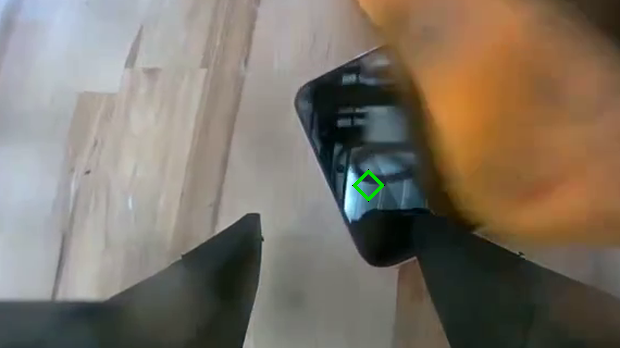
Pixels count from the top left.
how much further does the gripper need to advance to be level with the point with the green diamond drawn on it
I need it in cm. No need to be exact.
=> approx. 2 centimeters
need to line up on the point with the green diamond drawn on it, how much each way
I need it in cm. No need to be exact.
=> right by 1 centimeter; up by 1 centimeter
